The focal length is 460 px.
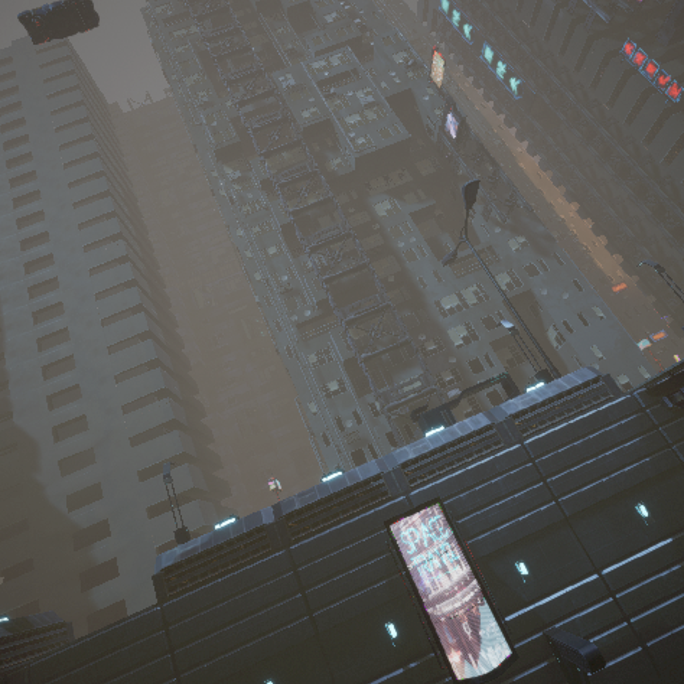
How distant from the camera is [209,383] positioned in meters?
73.9

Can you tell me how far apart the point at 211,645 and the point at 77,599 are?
66.6 ft

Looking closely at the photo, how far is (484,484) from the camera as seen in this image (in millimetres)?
21389

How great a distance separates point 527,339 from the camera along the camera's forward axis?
44.3 m

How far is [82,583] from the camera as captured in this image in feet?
109

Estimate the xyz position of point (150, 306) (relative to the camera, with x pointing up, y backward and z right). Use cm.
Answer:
(348, -4548, -1914)

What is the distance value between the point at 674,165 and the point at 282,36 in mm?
45714

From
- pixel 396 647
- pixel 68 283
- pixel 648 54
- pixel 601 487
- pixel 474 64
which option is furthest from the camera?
pixel 474 64

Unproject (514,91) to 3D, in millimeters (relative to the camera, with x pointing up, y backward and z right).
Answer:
(31896, -60442, 21891)

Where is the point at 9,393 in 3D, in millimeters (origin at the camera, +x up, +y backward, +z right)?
(-4587, -39935, -29630)

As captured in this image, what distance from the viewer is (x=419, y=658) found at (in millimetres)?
18902

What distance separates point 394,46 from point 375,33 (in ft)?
26.3

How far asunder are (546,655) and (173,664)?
15.3m

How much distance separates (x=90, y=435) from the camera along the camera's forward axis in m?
37.6

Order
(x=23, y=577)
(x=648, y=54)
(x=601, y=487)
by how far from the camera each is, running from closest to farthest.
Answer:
(x=601, y=487) < (x=23, y=577) < (x=648, y=54)

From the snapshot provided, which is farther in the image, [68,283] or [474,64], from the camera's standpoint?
[474,64]

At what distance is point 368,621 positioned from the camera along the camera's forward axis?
63.9ft

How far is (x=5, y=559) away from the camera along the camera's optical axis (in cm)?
3393

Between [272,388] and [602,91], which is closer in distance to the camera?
[602,91]

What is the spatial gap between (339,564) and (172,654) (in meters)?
8.03

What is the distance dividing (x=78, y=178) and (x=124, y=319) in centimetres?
1917

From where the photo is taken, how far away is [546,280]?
137 ft

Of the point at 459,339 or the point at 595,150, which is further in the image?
the point at 595,150
